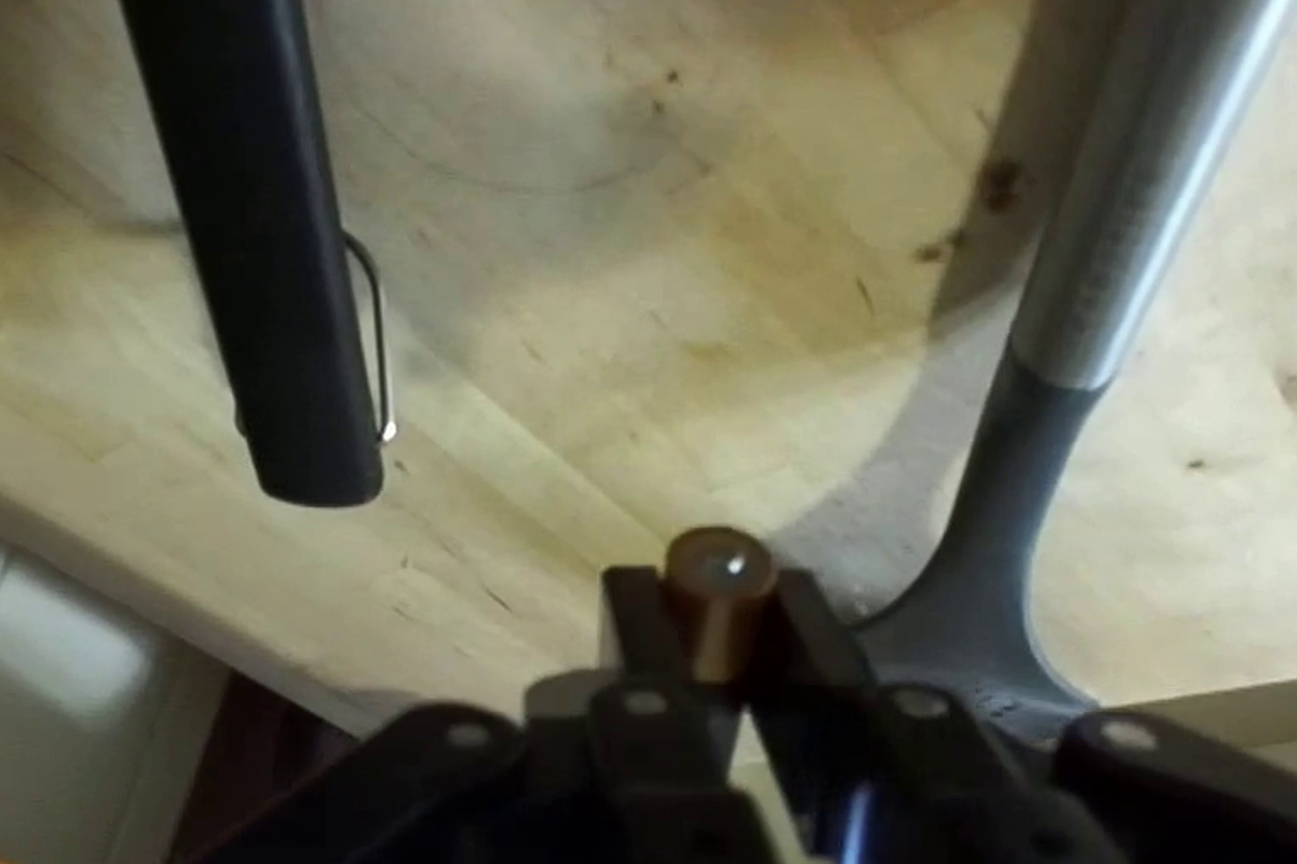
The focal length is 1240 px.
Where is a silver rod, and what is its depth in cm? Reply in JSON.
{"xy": [1081, 311], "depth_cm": 20.0}
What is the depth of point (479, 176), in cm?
23.1
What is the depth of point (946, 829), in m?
0.097
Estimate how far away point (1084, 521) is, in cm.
28.0
